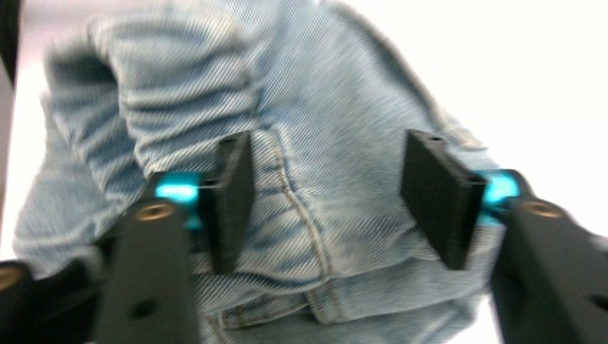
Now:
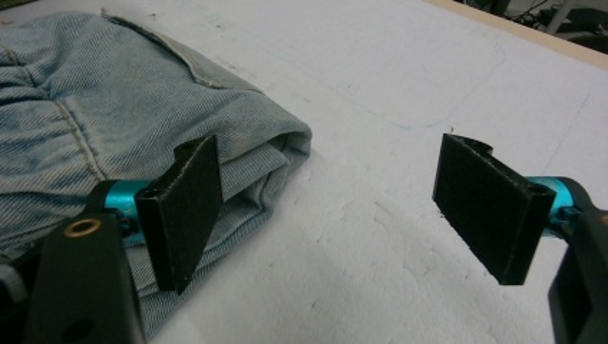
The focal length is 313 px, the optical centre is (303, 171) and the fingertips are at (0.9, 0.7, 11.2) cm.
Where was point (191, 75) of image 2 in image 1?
[430, 124]
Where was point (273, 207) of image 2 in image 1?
[475, 315]
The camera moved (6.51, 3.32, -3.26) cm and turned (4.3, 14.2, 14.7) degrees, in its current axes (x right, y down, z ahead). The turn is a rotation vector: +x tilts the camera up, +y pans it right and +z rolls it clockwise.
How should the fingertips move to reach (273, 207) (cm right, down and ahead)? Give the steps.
In image 1: (475, 315)
Lens distortion: small
Corrected for the turn = (475, 315) rotated by (-4.3, -14.2, -14.7) degrees = (419, 291)
Parallax in x = 419 − 273 = 146 px
Pixels from centre = 419 − 303 = 116 px
Depth = (focal length × move right − pixels from centre × move ahead) / parallax = (313 × 6.51 − 116 × (-3.26)) / 146 = (2037.63 − (-378.16)) / 146 = 2415.79 / 146 = 16.5 cm
Right of the camera = (x − centre x) × depth / focal length = (273 − 303) × 16.5 / 313 = -1.6 cm
Down from the camera = (y − centre y) × depth / focal length = (207 − 171) × 16.5 / 313 = 1.9 cm
Offset = (right, down, depth) − fingertips = (-1.6, 1.9, 16.5) − (0.9, 0.7, 11.2) = (-2.5, 1.2, 5.3) cm
Would closing now pinch that exact spot? no
